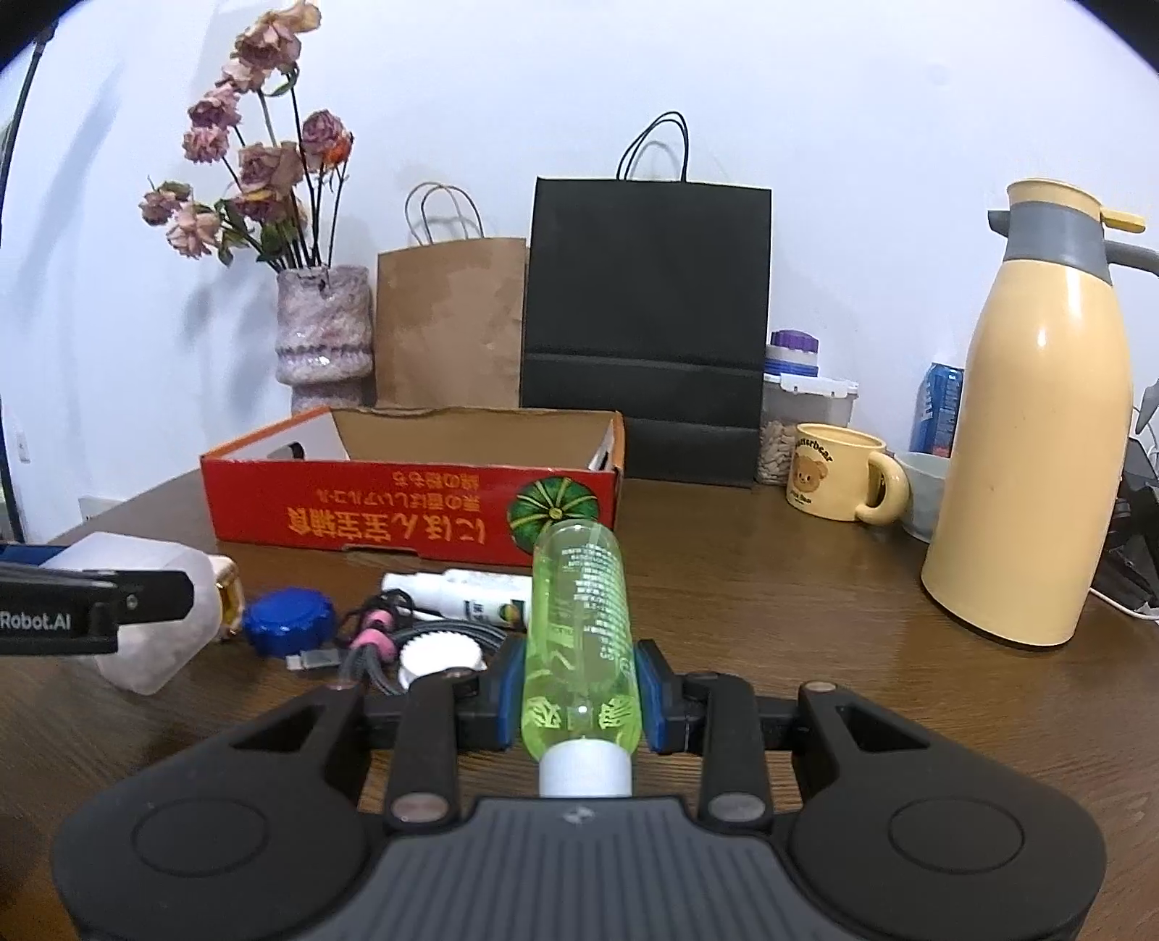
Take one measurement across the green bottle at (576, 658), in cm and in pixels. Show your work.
Physical span ~ 2.5 cm
Edge pixels: (526, 658), (633, 658)
Span in the image = 633 - 526 = 107 px
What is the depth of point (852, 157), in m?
0.508
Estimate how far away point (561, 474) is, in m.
0.334
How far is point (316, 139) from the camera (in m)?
0.414
